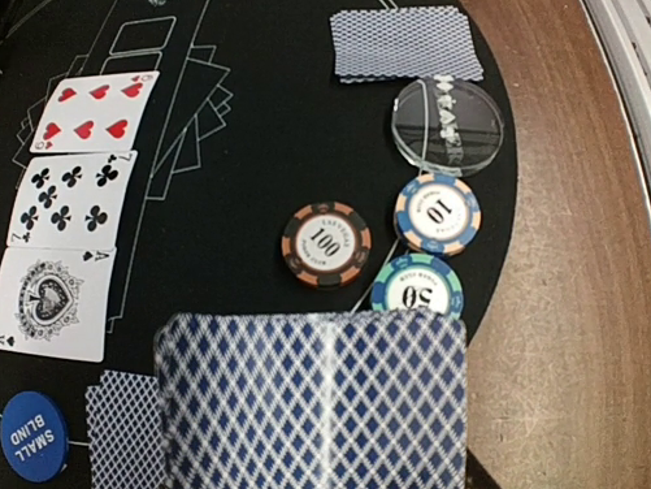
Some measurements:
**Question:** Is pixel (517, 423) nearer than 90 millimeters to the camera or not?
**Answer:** No

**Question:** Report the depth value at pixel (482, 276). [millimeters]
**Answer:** Around 196 millimeters

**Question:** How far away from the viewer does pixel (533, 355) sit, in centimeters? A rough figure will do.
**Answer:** Around 18 centimeters

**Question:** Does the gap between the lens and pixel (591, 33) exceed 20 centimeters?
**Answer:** Yes

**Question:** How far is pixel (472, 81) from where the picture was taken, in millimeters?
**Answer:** Around 230 millimeters

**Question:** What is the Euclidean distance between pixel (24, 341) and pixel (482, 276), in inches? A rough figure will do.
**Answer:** Around 10 inches

